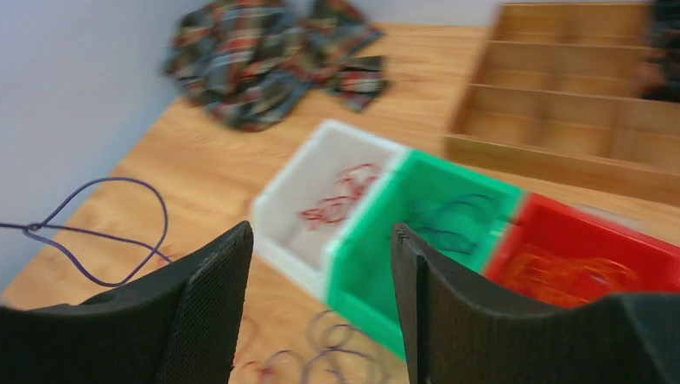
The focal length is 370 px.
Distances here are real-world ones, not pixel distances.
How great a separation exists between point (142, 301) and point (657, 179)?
0.435 m

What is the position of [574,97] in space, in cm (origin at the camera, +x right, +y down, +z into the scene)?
(26.3, -10.6, 41.3)

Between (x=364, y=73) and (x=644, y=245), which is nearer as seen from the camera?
(x=644, y=245)

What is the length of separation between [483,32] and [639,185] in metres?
0.338

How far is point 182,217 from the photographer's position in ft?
1.803

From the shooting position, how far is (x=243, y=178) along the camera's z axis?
0.557 meters

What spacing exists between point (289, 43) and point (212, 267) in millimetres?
598

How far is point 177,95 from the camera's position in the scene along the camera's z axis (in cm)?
78.3

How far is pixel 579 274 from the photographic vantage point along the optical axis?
0.337 metres

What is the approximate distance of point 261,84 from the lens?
2.008ft

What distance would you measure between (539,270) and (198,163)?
50.7 cm

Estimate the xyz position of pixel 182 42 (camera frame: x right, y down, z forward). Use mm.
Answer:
(-313, -297, 725)

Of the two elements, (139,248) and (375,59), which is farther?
(375,59)

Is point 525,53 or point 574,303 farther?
point 525,53

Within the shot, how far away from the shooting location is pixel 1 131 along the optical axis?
1.825 ft

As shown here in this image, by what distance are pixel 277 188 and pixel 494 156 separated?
250 mm

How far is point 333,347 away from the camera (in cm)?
38.3

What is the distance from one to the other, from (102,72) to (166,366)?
741mm

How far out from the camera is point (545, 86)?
0.478 metres

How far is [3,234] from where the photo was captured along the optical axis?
59.1 cm

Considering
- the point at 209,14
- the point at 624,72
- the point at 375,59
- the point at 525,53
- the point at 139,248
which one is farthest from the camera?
the point at 209,14

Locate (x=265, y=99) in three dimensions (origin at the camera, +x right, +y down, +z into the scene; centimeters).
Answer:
(-12.0, -14.9, 59.4)

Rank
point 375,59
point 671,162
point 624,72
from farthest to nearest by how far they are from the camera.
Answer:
1. point 375,59
2. point 624,72
3. point 671,162
